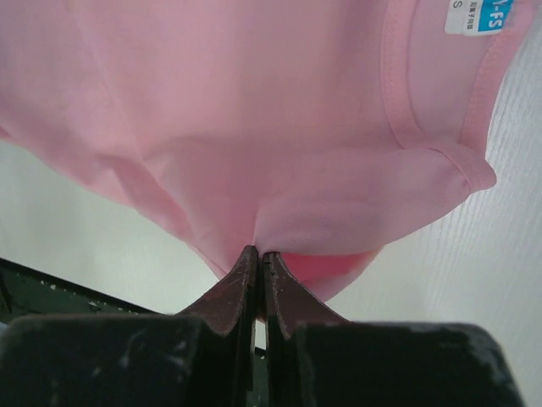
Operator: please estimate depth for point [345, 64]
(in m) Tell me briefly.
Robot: Looks like 0.194 m.
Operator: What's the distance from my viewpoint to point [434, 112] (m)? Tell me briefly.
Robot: Looks like 0.190 m.
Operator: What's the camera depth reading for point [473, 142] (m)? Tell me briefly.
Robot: Depth: 0.187 m.
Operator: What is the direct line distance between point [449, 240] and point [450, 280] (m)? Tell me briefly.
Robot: 0.032 m
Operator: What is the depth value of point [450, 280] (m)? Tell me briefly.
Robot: Somewhere near 0.230 m.
